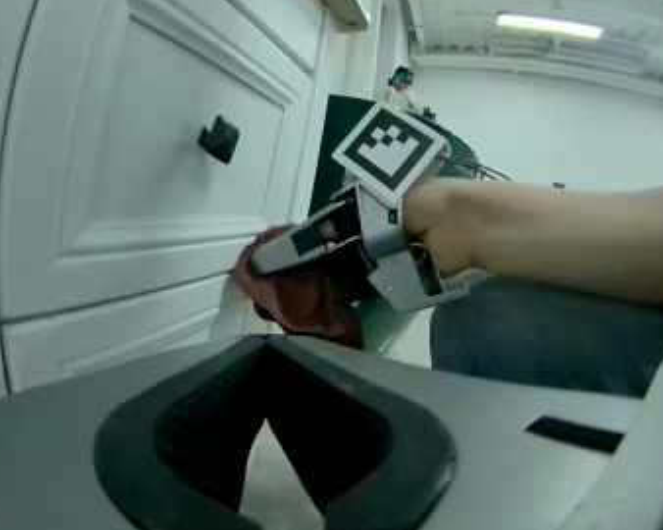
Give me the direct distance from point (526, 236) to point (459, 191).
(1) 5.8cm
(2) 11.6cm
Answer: 1
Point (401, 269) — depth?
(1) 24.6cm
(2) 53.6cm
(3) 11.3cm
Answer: 1
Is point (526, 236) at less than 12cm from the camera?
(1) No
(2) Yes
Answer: 1
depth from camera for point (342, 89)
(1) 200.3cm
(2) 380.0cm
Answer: 1
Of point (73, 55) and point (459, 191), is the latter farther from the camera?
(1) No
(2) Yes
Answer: 2
